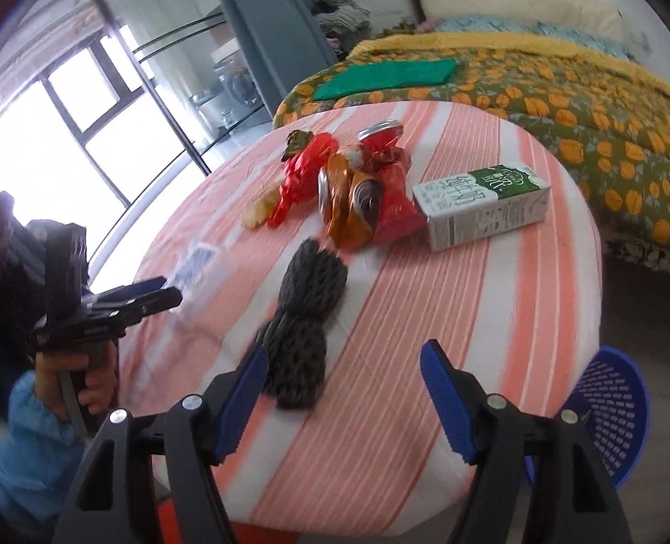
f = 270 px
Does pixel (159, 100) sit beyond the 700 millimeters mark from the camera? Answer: Yes.
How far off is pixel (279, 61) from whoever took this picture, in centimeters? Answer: 139.6 centimeters.
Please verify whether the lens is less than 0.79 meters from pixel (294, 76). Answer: No.
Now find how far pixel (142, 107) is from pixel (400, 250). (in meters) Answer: 3.630 meters.
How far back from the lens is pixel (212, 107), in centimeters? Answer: 240.4 centimeters.
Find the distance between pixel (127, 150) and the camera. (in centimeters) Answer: 226.2 centimeters.
